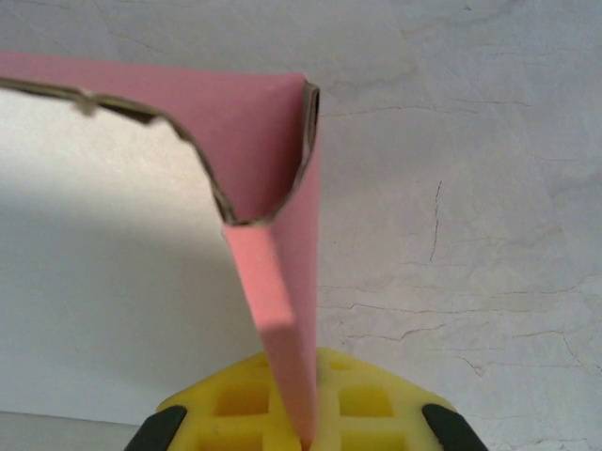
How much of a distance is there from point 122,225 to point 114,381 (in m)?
0.07

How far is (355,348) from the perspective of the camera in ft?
0.65

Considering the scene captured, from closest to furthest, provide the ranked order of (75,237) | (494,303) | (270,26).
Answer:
(75,237) → (270,26) → (494,303)

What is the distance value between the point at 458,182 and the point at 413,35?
3.55 inches

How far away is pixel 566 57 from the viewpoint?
0.24 m

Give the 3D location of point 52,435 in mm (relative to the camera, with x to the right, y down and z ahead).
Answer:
(-107, 92, 161)

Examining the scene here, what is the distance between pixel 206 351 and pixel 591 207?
0.845 ft

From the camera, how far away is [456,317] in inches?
8.41

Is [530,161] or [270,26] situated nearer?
[270,26]

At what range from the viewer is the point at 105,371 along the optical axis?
0.17 metres

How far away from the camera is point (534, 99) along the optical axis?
9.22 inches

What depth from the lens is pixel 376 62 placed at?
207 mm

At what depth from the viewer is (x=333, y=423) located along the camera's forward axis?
0.06 metres

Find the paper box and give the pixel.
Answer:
(282, 282)

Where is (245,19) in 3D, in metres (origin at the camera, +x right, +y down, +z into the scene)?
(-0.027, -0.107, 0.189)

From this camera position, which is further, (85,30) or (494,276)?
(494,276)

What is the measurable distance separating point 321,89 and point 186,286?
12.3cm

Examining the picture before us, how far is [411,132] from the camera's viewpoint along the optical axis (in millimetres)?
211
